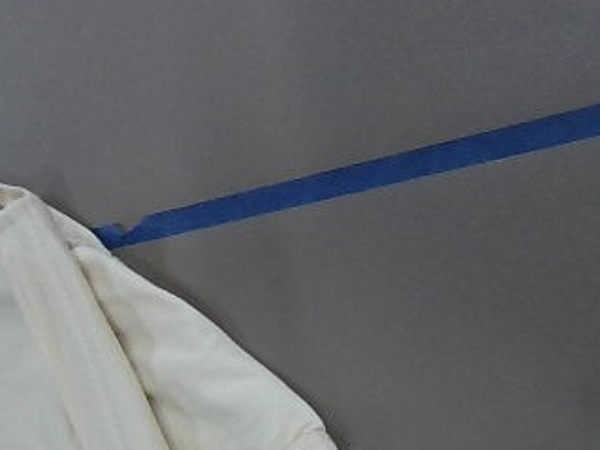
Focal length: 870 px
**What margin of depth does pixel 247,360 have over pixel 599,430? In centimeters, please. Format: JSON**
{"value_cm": 5.4}

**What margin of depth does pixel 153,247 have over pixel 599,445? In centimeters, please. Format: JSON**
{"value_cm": 7.5}

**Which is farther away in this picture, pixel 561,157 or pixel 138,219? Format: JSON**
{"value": "pixel 138,219"}

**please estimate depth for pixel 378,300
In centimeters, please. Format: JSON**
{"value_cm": 29.8}

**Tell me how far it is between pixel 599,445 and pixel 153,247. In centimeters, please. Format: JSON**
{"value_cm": 17.7}

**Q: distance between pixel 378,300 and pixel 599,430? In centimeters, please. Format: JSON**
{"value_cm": 8.4}

